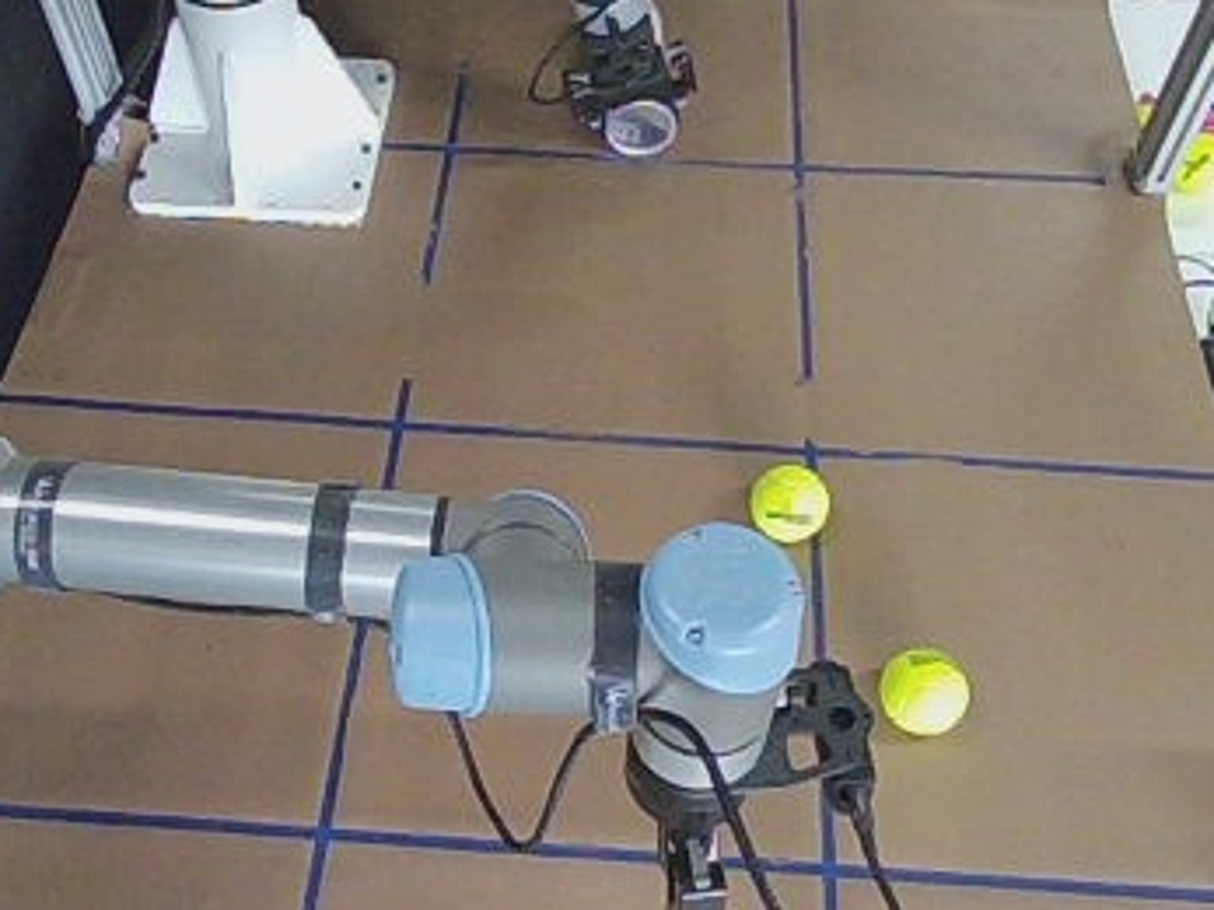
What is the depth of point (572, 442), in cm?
123.7
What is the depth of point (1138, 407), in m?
1.266
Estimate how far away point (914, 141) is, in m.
1.494
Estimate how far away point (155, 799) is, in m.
1.039
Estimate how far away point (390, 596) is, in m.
0.730
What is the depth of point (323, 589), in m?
0.730
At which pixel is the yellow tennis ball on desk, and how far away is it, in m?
(1208, 162), 1.548 m
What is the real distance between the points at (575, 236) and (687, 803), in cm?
82.6
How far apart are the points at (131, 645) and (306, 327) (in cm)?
38.1
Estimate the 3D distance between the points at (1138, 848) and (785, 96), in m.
0.926
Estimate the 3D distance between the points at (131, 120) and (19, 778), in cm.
76.5
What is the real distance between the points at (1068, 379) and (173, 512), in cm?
92.4
